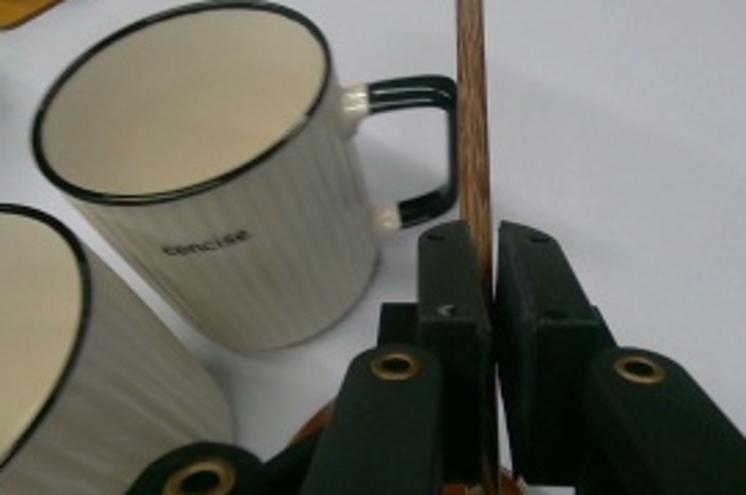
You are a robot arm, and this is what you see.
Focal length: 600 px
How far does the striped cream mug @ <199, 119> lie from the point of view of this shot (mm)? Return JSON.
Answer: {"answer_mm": 226}
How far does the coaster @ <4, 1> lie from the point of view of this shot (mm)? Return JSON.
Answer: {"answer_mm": 398}
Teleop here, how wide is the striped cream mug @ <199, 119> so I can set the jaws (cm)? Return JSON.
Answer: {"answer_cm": 11.3}
